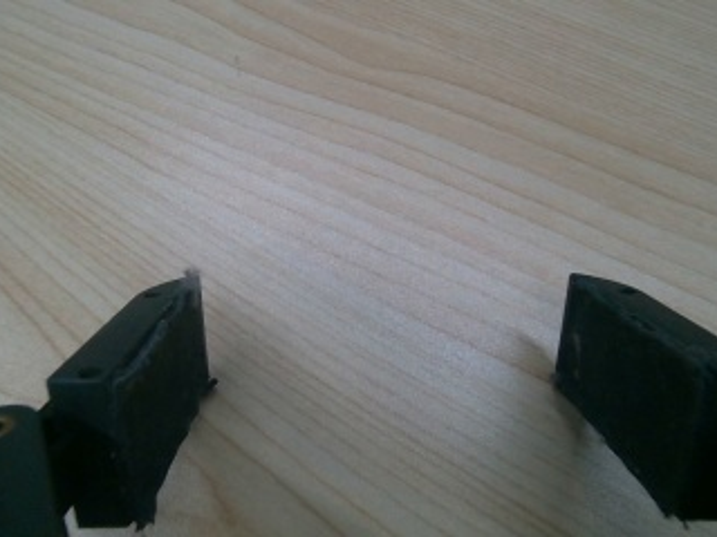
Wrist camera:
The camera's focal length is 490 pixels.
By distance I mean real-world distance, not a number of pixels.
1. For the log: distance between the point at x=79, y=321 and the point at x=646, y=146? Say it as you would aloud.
Sixteen centimetres.
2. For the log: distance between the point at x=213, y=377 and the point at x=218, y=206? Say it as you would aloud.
Five centimetres.
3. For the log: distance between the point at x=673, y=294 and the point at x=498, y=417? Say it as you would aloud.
Six centimetres.
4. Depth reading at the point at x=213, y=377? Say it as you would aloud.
Eleven centimetres.
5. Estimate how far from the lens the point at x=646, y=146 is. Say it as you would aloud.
Fifteen centimetres.
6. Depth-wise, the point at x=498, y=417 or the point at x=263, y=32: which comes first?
The point at x=498, y=417.
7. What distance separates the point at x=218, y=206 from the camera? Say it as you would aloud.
Thirteen centimetres.
